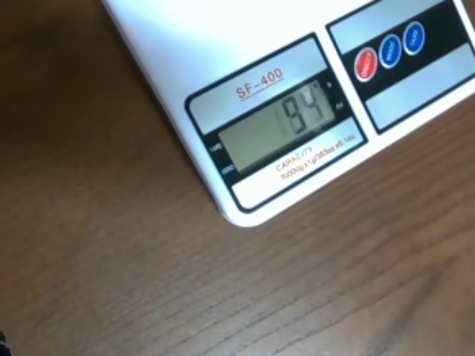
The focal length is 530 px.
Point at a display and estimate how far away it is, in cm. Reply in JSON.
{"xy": [296, 116], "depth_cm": 23.1}
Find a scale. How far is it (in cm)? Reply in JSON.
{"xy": [302, 66], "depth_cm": 23.2}
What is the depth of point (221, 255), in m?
0.234
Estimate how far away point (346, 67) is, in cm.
23.8
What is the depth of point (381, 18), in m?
0.244
